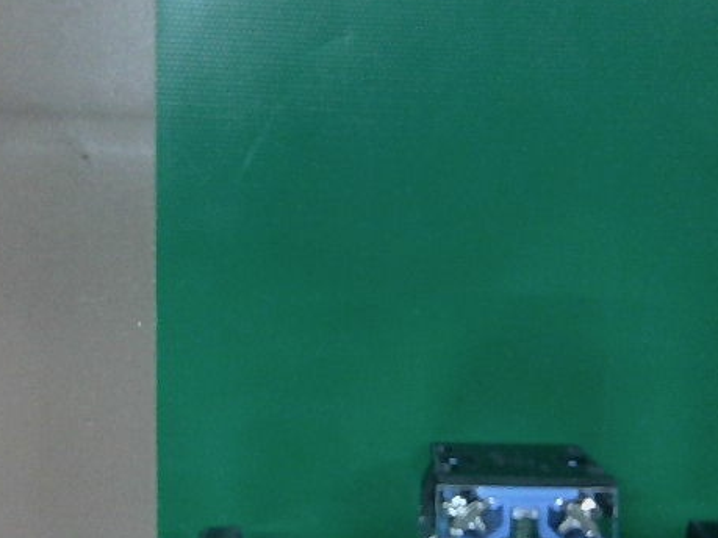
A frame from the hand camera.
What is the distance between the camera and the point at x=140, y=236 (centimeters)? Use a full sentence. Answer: Relative to the camera, the point at x=140, y=236 sits at a depth of 22.5 centimeters.
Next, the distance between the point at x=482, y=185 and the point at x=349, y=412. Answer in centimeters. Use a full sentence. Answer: Measured point to point, the point at x=482, y=185 and the point at x=349, y=412 are 5.4 centimeters apart.
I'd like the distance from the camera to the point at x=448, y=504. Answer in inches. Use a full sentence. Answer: Along the camera's viewing axis, the point at x=448, y=504 is 5.3 inches out.
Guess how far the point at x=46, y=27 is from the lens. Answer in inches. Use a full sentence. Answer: The point at x=46, y=27 sits 8.8 inches from the camera.
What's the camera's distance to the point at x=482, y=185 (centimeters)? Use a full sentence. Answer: Along the camera's viewing axis, the point at x=482, y=185 is 14.6 centimeters out.
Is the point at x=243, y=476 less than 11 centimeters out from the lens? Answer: no
